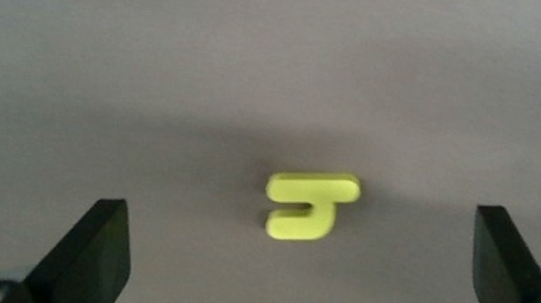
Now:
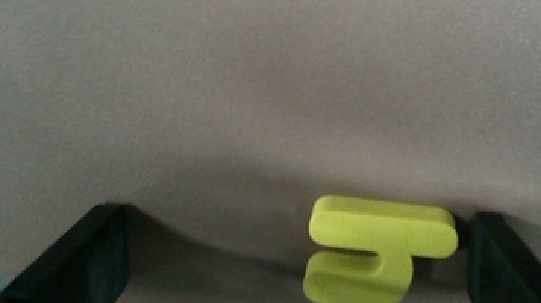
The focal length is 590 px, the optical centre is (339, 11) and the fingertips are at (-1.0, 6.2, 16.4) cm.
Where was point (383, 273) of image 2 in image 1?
[317, 215]
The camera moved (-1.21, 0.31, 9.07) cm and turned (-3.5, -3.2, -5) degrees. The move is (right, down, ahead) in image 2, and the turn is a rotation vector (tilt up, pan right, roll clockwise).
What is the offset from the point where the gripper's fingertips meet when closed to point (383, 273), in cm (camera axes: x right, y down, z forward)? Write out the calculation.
In image 1: (317, 215)
Lens distortion: small
With the camera's turn undone = (317, 215) rotated by (3.5, 3.2, 5) degrees = (334, 174)
Parallax in y = 174 - 273 = -99 px
Pixels from centre = 174 - 11 = 163 px
Depth = (focal length · move down - pixels from centre · move ahead) / parallax = (590 · 0.31 - 163 · 9.07) / (-99) = (182.9 - 1478.41) / (-99) = -1295.51 / (-99) = 13.1 cm
Right of the camera = (x - centre x) · depth / focal length = (383 - 339) · 13.1 / 590 = 1.0 cm
Down from the camera = (y - centre y) · depth / focal length = (273 - 11) · 13.1 / 590 = 5.8 cm
Offset = (right, down, depth) - fingertips = (1.0, 5.8, 13.1) - (-1.0, 6.2, 16.4) = (2.0, -0.4, -3.3) cm
Between the fingers? maybe
